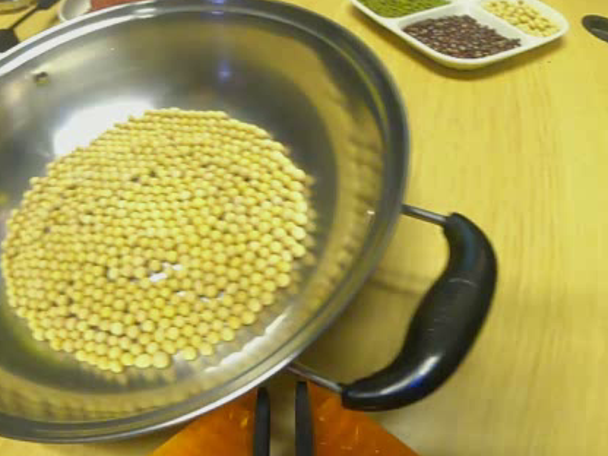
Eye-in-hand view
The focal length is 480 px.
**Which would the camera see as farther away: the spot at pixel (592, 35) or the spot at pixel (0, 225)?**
I think the spot at pixel (592, 35).

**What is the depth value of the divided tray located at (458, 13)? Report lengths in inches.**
12.9 inches or so.

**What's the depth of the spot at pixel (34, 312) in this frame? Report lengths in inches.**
Approximately 7.5 inches.

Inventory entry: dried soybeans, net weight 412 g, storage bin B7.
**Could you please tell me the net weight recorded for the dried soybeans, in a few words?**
412 g

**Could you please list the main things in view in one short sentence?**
In view are a metal pan of yellow beans with a black handle, a white divided dish of beans, orange gripper parts and a wooden table.

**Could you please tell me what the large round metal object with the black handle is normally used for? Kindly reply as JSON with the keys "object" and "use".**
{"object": "metal pan", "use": "cooking food"}

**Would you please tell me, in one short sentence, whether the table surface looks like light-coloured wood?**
Yes, the table surface looks like light-coloured wood.

